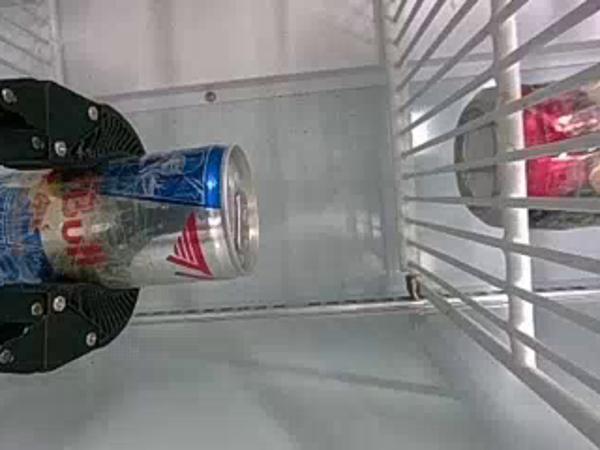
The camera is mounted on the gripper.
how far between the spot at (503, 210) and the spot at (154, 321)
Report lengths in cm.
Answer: 26.2 centimetres
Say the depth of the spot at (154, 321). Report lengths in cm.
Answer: 31.8 centimetres
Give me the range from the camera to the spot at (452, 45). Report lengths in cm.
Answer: 32.5 centimetres
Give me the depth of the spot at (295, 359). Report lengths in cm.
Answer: 23.0 centimetres
